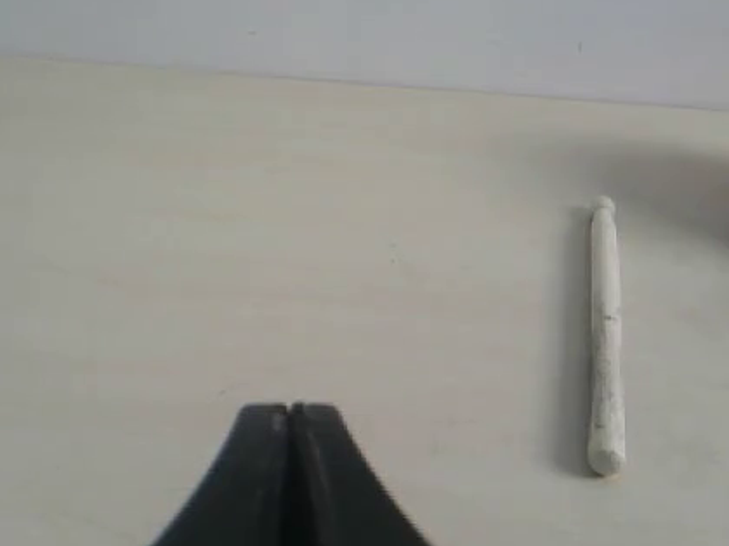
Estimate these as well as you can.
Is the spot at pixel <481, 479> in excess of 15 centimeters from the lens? Yes.
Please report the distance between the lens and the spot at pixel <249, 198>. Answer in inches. 20.4 inches.
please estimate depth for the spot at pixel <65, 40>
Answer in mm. 654 millimeters.
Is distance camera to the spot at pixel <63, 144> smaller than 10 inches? No.
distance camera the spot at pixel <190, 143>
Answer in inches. 22.3 inches.
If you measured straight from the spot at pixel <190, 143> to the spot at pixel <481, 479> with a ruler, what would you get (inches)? 12.5 inches.
